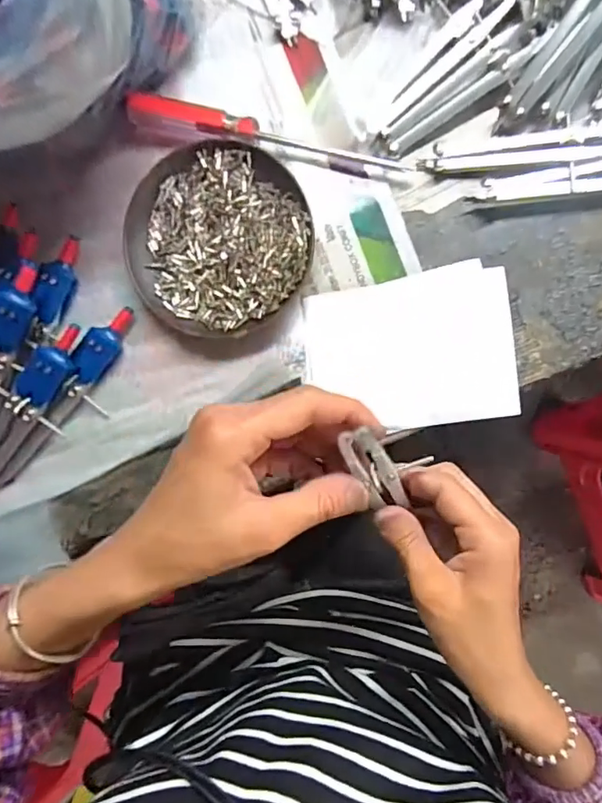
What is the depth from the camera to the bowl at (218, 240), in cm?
33.8
